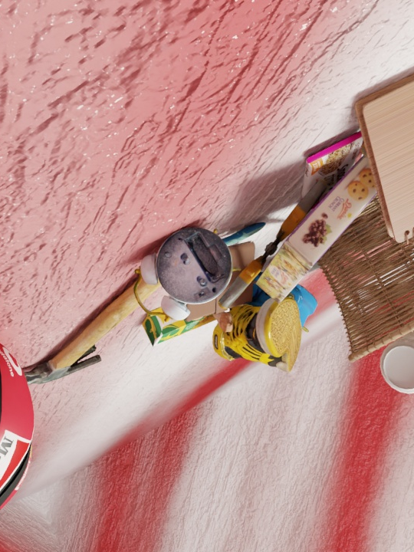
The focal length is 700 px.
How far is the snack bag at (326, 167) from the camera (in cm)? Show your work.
Opposite edges: (361, 137), (298, 203)
True span: about 10.5 cm
Span in pixels = sqrt((361 - 298)^2 + (203 - 137)^2) = 91 px
Depth = focal length * true span / span in pixels = 700 * 10.5 / 91 = 80.8 cm
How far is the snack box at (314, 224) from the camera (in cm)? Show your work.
Opposite edges: (372, 171), (263, 291)
True span: about 18.3 cm
Span in pixels = sqrt((372 - 263)^2 + (291 - 171)^2) = 162 px
Depth = focal length * true span / span in pixels = 700 * 18.3 / 162 = 79.1 cm
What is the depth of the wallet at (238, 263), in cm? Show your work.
Opposite edges: (250, 241), (197, 318)
True span: about 12.2 cm
Span in pixels = sqrt((250 - 197)^2 + (318 - 241)^2) = 93 px
Depth = focal length * true span / span in pixels = 700 * 12.2 / 93 = 91.8 cm
